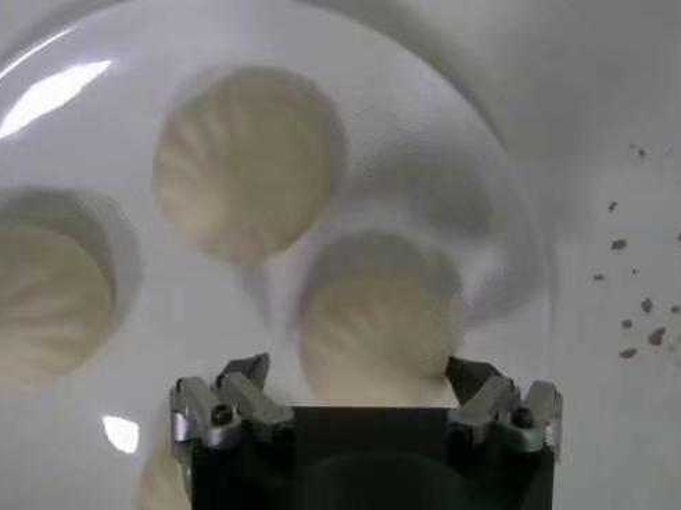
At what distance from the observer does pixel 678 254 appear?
0.831ft

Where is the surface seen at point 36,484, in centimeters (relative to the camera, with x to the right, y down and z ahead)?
(-17.3, 13.0, 25.3)

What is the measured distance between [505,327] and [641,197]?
10.3 cm

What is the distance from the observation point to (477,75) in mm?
230

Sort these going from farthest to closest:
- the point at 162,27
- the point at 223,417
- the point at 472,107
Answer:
the point at 472,107 > the point at 162,27 > the point at 223,417

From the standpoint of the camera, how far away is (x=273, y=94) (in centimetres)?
21.4

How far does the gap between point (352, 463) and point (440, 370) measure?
105 millimetres

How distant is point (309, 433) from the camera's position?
0.15 m

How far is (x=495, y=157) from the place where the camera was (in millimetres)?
218

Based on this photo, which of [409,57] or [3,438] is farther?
[3,438]

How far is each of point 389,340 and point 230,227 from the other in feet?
0.31

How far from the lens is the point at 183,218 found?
0.725 ft

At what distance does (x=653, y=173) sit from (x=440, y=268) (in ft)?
0.41

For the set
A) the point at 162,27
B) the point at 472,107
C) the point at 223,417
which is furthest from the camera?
the point at 472,107

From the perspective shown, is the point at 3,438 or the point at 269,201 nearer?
the point at 269,201

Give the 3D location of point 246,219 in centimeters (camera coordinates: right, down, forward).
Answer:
(-4.6, -1.7, 21.9)

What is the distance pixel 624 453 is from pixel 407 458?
0.21 metres

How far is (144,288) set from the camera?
23.8 cm

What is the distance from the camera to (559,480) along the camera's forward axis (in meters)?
0.28

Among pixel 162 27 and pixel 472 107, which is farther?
pixel 472 107

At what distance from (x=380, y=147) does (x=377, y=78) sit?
3.2 cm

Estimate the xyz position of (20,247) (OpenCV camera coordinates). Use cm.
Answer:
(-14.8, -0.4, 20.6)

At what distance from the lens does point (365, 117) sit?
0.22m
